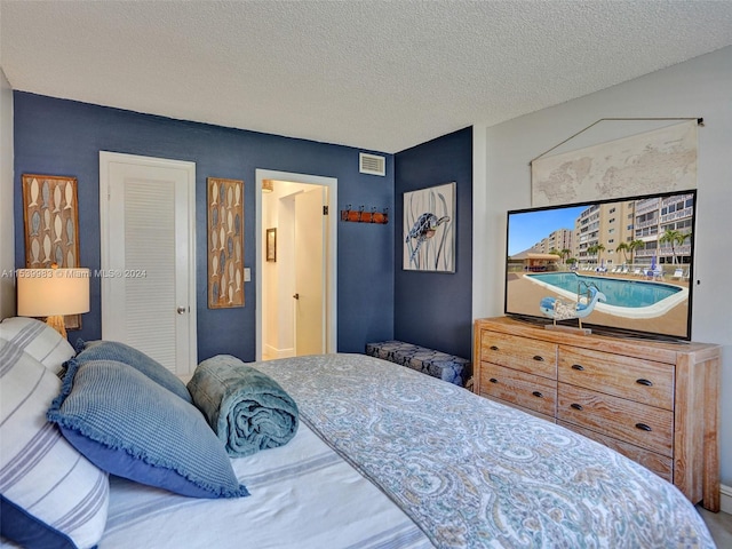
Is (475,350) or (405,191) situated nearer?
(475,350)

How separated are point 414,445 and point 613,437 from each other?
165 centimetres

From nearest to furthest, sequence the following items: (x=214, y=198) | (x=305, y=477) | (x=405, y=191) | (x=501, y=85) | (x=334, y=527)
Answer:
1. (x=334, y=527)
2. (x=305, y=477)
3. (x=501, y=85)
4. (x=214, y=198)
5. (x=405, y=191)

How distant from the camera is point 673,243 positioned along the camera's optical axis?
2.34 metres

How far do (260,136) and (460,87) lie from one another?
6.31 ft

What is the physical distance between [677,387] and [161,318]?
356 cm

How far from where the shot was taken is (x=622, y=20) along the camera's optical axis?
2045 millimetres

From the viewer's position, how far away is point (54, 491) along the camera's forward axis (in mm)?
825

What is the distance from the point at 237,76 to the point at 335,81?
623 mm

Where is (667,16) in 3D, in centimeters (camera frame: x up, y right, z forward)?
(123, 144, 201)

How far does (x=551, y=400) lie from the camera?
2703mm

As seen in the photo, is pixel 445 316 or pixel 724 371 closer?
pixel 724 371

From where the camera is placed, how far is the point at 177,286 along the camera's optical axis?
3580 millimetres

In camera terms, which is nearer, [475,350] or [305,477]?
[305,477]

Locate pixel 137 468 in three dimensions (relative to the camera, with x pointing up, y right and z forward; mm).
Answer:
(-441, -519, 961)

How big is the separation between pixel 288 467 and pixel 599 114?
296 cm

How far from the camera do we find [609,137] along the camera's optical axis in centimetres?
282

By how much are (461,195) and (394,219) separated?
1.01 metres

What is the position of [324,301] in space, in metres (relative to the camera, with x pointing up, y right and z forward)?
(-0.28, -0.43, 4.38)

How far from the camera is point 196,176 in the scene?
3.62 m

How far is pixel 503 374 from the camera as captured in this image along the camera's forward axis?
303cm

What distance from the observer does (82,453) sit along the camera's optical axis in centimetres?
90

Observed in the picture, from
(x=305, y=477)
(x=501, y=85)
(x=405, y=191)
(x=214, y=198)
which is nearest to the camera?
(x=305, y=477)
